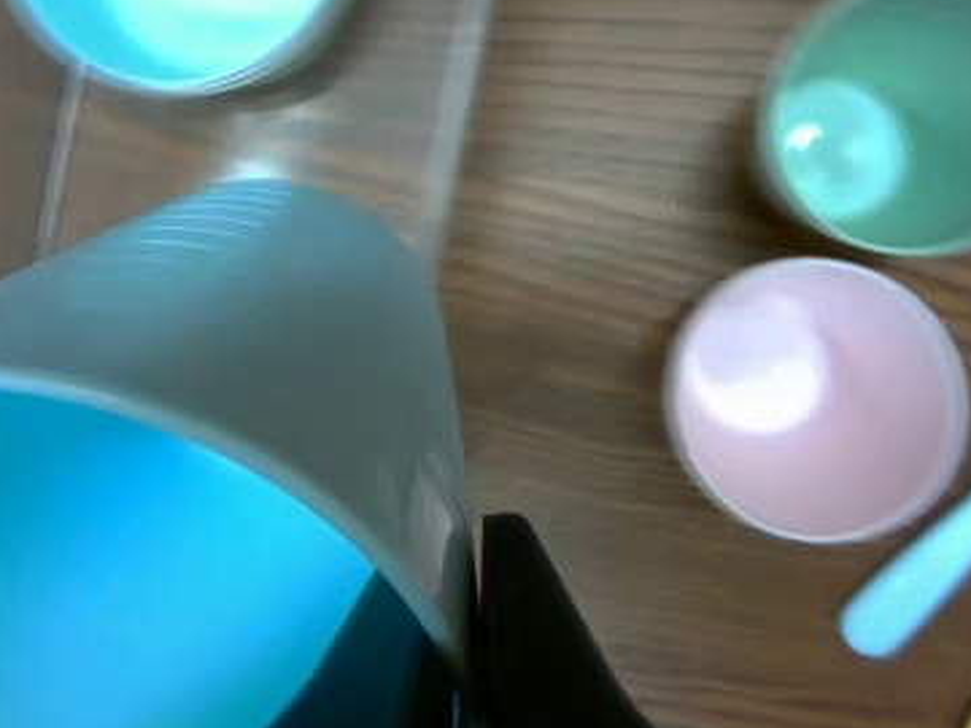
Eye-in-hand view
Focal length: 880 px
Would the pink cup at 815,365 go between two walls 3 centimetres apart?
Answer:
No
